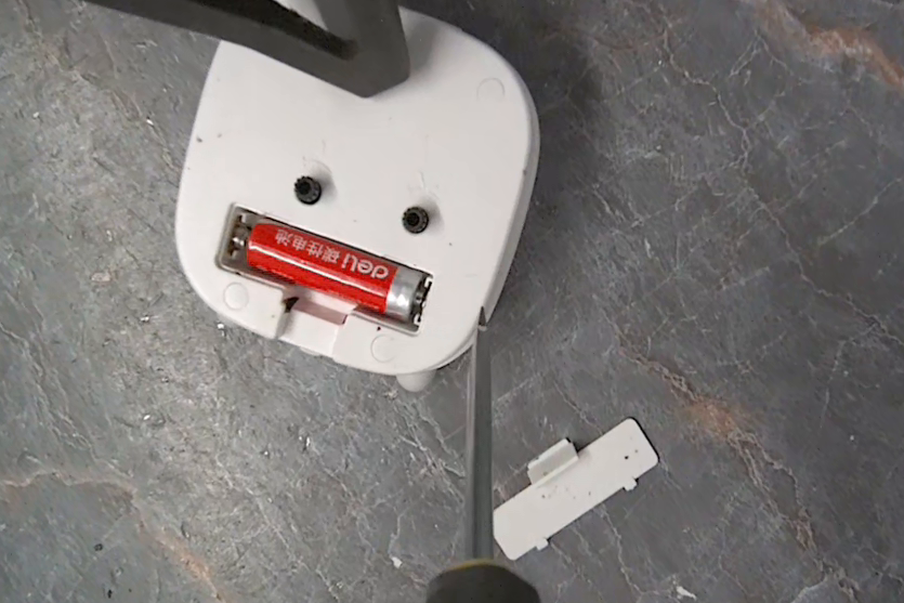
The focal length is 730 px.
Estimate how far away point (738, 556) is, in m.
0.24
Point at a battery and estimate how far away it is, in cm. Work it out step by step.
Position in the image: (273, 249)
Edge pixels: (230, 235), (423, 301)
Apparent size = sqrt((423 - 230)**2 + (301 - 235)**2) = 204 px
Actual size ~ 5.5 cm
Depth = focal length * actual size / apparent size = 730 * 5.5 / 204 = 19.7 cm
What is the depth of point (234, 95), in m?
0.20
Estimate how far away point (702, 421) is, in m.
0.24
